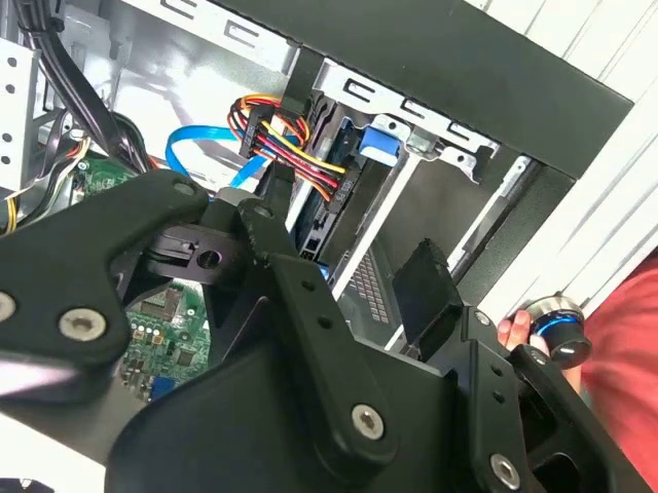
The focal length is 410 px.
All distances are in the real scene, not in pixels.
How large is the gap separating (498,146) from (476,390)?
4.91 inches

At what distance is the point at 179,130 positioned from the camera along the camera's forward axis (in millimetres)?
194

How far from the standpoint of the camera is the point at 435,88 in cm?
15.3

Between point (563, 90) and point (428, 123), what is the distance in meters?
0.053

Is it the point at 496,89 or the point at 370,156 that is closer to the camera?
the point at 496,89

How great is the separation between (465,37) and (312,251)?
0.117 m

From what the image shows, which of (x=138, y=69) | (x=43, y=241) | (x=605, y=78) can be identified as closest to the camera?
(x=43, y=241)

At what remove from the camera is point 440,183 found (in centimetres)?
27.7

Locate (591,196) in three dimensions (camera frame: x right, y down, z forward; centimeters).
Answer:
(25.2, -4.6, 38.5)

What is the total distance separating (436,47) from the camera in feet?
0.481

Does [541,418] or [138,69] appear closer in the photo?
[541,418]

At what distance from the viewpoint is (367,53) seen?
0.146 meters

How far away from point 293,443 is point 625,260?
1.610ft

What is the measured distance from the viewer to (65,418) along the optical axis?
0.057m

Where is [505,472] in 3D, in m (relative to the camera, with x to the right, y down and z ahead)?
(0.029, 0.037, 0.065)

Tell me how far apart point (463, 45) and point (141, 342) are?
0.396 meters

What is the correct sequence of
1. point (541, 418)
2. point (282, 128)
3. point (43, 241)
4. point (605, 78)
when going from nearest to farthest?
point (43, 241), point (541, 418), point (282, 128), point (605, 78)

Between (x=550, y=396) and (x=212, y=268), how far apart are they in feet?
0.291

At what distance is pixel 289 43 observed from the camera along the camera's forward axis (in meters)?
0.146

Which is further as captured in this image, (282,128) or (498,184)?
(282,128)

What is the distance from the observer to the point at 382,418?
0.064 m

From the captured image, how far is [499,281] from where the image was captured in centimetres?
20.3

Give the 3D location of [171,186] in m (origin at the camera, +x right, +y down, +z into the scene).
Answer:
(-0.038, -0.014, 0.099)
